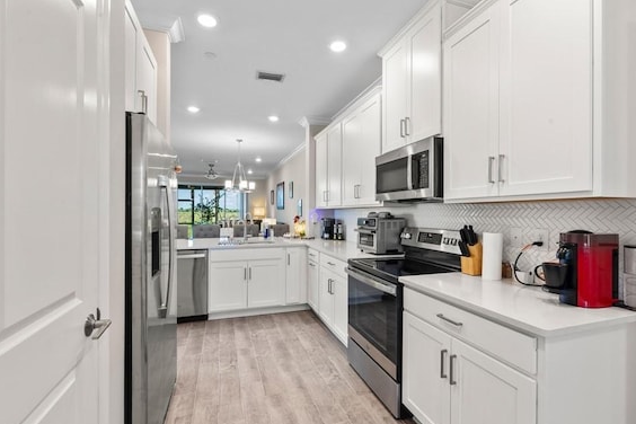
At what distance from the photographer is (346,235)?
4.52m

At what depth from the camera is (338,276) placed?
3.09m

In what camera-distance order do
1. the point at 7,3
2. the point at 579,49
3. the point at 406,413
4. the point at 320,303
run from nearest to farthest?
the point at 7,3
the point at 579,49
the point at 406,413
the point at 320,303

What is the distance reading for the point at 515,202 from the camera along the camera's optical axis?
1874mm

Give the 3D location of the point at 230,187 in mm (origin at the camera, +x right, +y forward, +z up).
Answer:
(-1591, 5938, 435)

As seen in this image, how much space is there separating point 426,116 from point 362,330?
1601mm

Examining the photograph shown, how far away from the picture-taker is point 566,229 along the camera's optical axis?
162 cm

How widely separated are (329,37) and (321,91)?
1.20 metres

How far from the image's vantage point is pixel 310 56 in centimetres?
295

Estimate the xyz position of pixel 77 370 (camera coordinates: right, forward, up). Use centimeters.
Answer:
(-73, 98, -48)

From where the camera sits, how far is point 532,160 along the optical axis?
1485 millimetres

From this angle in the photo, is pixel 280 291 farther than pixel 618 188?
Yes

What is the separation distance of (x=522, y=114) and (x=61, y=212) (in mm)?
1836

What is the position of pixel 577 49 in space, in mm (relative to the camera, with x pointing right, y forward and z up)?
(1034, 1302, 646)

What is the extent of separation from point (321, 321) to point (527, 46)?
10.4ft

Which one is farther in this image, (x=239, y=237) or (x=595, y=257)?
(x=239, y=237)

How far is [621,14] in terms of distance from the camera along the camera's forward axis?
4.17ft

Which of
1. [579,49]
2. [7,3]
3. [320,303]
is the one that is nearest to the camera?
[7,3]

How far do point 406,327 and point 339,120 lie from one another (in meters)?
2.71

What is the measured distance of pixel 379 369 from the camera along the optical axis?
2145 mm

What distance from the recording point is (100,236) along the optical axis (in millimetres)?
1143

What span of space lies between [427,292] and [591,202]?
0.87m

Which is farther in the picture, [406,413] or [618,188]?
[406,413]
